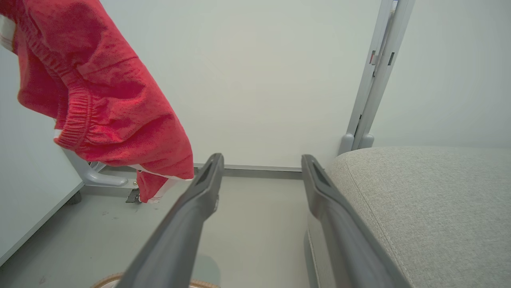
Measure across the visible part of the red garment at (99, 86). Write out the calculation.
True size: about 9.9 cm
Endpoints: (56, 118), (139, 59)
Size in the image = sqrt((139 - 56)^2 + (118 - 59)^2) = 102 px
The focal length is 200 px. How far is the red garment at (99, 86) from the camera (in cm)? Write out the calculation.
Depth = focal length * true size / size in the image = 200 * 9.9 / 102 = 19.4 cm
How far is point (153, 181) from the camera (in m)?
0.281
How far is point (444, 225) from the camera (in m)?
0.237
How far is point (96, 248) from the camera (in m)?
0.571
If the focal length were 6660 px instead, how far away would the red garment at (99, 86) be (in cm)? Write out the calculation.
Depth = focal length * true size / size in the image = 6660 * 9.9 / 102 = 646.4 cm
